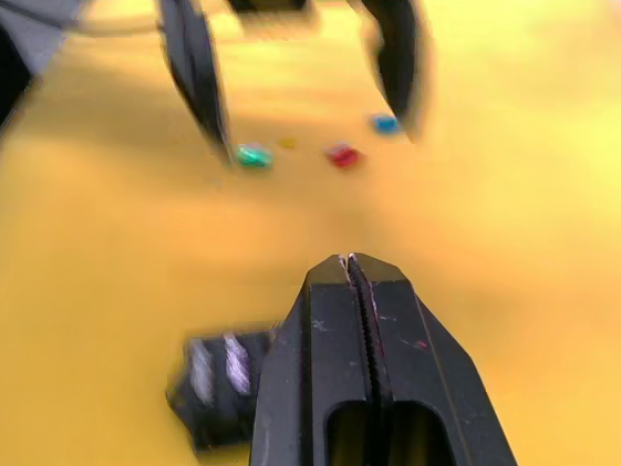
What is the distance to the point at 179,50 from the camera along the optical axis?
6.28 inches

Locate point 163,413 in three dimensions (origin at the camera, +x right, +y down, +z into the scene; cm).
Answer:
(-6.2, 7.5, 17.9)

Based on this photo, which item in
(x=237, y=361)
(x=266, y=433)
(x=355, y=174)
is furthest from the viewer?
(x=355, y=174)

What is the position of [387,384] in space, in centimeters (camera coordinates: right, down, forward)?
(1.1, 2.1, 6.0)

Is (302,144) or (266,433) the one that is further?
(302,144)

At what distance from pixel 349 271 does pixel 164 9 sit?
0.449 feet

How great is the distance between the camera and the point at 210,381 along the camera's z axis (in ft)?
0.541

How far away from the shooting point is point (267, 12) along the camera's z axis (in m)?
0.196

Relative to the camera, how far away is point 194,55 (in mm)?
162

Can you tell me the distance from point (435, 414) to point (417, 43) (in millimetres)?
160

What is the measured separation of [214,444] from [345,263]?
0.369 feet

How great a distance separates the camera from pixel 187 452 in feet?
0.563

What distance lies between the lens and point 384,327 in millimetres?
68

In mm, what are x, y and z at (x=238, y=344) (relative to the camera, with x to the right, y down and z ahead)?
(-29, 45, 175)

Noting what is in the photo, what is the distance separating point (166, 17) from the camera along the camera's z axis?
6.39 inches

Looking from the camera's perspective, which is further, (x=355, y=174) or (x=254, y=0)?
(x=355, y=174)

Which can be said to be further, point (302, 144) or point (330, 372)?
point (302, 144)

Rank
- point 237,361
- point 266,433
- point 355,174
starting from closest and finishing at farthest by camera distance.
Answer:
point 266,433 < point 237,361 < point 355,174

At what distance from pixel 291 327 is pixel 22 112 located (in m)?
0.311

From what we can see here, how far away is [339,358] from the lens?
0.063 m

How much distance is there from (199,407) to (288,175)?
14.8cm

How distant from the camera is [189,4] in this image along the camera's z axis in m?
0.166

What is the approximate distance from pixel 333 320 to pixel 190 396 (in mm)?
115
